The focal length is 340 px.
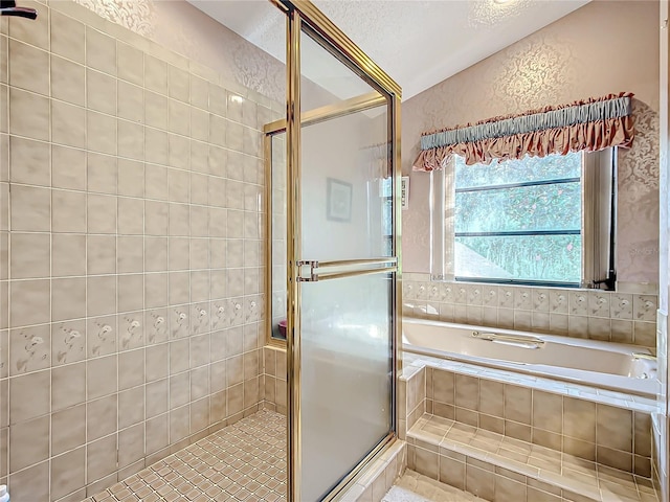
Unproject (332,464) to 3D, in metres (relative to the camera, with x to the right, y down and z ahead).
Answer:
(-0.01, 0.85, 1.34)

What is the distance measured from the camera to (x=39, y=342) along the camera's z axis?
1.32 m

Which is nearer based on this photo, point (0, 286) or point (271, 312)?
point (0, 286)

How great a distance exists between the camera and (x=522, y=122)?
2.62 metres

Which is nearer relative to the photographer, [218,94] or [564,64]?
[218,94]

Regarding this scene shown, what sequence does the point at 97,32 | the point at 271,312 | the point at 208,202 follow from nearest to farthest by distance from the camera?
the point at 97,32 → the point at 208,202 → the point at 271,312

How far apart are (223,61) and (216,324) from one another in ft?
5.17

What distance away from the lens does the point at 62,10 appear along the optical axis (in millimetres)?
1361

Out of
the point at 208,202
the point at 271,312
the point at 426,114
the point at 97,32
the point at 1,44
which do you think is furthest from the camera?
the point at 426,114

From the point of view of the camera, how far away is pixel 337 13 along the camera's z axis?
6.16 ft

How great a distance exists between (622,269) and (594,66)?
1474 millimetres

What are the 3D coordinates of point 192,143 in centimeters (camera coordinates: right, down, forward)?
(-79, -59, 187)

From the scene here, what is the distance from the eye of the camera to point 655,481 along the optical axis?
134 cm

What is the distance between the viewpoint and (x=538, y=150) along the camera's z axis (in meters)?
2.54

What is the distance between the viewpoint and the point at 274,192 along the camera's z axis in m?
2.36

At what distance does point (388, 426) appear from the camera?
1.74 meters

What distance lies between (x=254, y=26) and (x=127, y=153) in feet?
3.53

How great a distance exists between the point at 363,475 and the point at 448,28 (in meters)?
2.80

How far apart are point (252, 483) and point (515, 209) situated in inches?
106

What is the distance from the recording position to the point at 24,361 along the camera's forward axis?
1285 millimetres

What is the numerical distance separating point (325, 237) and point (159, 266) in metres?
0.97

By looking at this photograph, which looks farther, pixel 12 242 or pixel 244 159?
pixel 244 159

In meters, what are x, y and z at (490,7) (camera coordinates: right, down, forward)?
(1.06, -1.67, 2.32)
